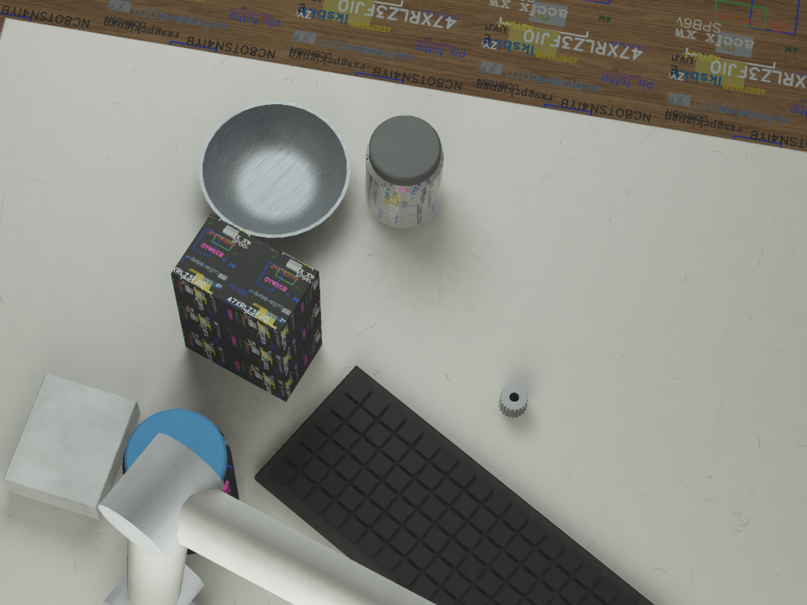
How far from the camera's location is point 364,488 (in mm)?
1802

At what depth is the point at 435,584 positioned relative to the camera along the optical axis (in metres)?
1.78

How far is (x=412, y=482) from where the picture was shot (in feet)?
5.93

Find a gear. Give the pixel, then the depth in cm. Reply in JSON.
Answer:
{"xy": [513, 406], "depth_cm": 182.9}

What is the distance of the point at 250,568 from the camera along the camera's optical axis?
4.243ft

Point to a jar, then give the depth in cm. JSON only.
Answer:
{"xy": [403, 171], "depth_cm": 182.1}

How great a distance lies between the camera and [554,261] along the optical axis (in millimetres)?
1901

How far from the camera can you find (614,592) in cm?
177.3

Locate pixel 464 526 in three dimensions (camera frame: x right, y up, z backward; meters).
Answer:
(0.050, -0.185, -1.795)

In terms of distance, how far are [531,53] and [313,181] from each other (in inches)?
33.08

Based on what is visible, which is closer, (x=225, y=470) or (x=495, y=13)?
(x=225, y=470)

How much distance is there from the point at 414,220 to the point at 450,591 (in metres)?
0.33

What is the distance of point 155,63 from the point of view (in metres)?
1.97

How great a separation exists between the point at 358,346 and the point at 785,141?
3.185 ft

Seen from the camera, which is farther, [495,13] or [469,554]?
[495,13]

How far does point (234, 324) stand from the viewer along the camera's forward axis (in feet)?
5.71

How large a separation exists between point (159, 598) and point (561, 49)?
132.8cm

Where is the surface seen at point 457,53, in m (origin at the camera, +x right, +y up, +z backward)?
(0.067, 0.309, -2.699)

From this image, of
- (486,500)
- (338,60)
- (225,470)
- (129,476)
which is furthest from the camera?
(338,60)
